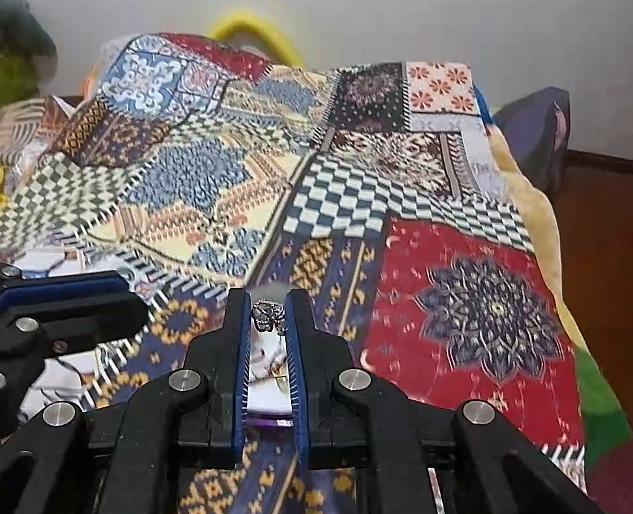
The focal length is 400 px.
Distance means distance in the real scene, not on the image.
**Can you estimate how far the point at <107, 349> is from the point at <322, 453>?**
9.4in.

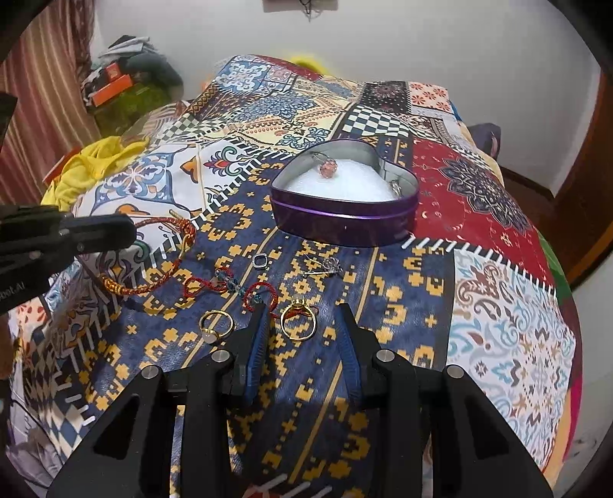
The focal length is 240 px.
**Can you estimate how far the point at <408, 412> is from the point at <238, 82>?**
27.4in.

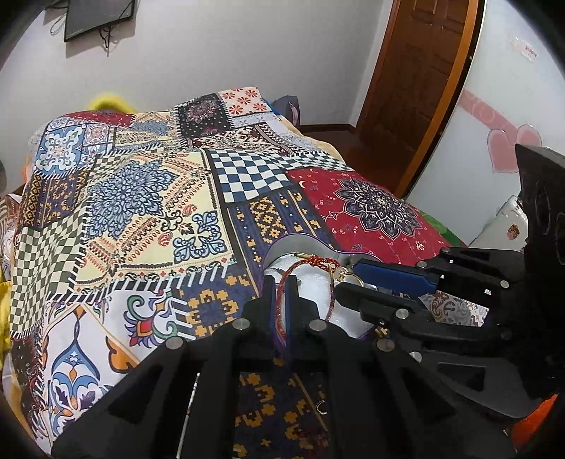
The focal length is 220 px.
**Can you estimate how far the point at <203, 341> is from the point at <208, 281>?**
4.3in.

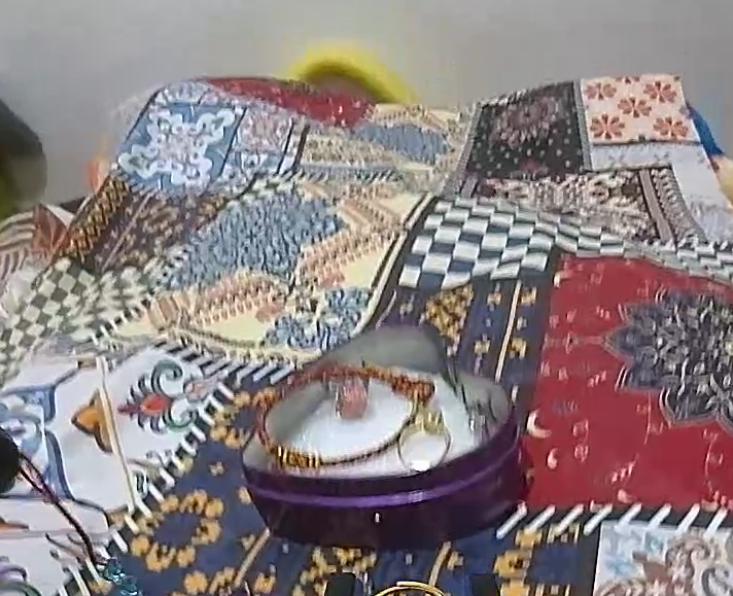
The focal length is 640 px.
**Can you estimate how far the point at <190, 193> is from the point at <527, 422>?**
20.3in.

